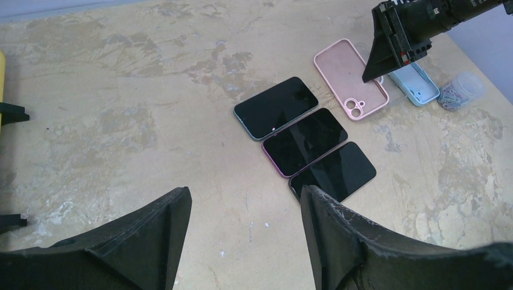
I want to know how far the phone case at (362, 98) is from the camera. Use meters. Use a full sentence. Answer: The z-distance from the camera to the phone case at (362, 98) is 0.490 m.
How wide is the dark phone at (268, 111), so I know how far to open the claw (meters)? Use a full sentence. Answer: The breadth of the dark phone at (268, 111) is about 0.068 m.
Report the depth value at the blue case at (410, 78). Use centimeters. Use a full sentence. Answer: From the lens, the blue case at (410, 78) is about 53.5 cm away.
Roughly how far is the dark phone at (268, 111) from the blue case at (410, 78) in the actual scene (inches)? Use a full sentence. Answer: distance from the dark phone at (268, 111) to the blue case at (410, 78) is roughly 12.9 in
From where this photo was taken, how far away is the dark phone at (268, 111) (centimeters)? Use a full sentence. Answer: From the lens, the dark phone at (268, 111) is about 43.0 cm away.
